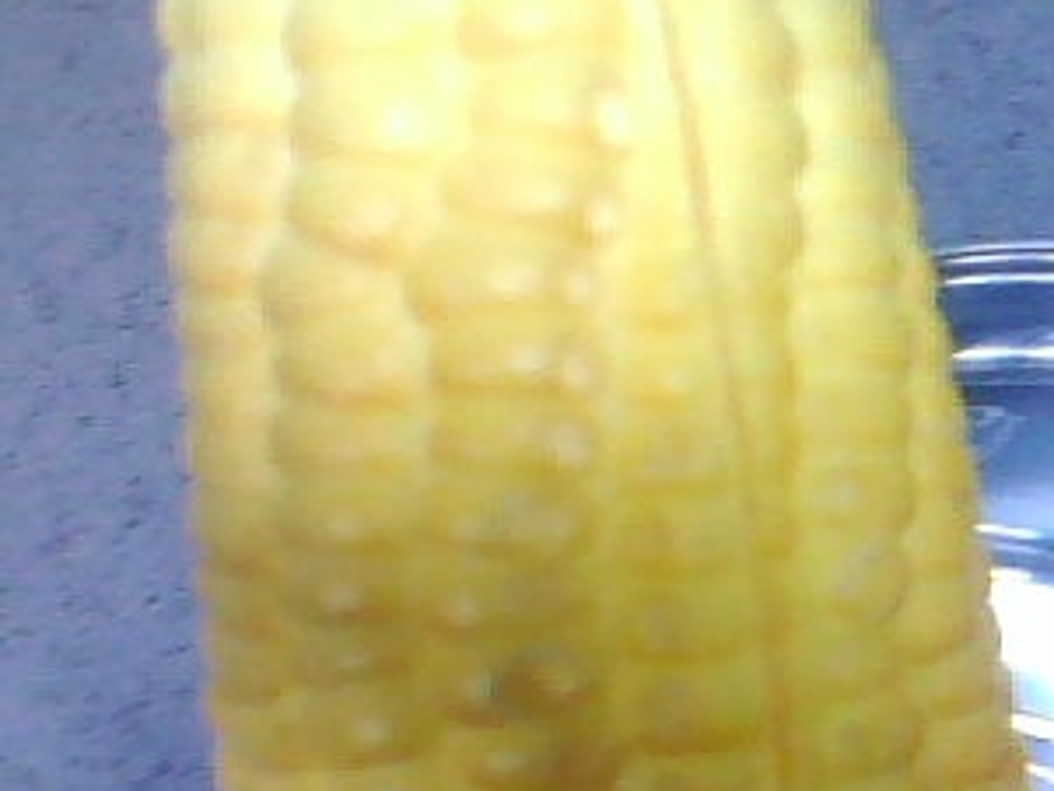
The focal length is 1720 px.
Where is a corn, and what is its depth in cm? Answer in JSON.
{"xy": [607, 694], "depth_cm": 8.8}
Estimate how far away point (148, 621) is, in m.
0.386
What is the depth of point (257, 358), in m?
0.089
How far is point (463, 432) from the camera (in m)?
0.086
